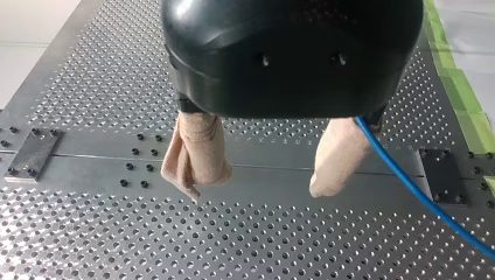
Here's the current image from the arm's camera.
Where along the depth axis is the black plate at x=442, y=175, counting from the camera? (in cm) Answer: 53.1
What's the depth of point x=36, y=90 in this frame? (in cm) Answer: 65.0
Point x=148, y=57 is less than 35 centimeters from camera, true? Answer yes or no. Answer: No
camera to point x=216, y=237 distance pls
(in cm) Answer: 47.1
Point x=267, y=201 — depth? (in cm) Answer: 50.6
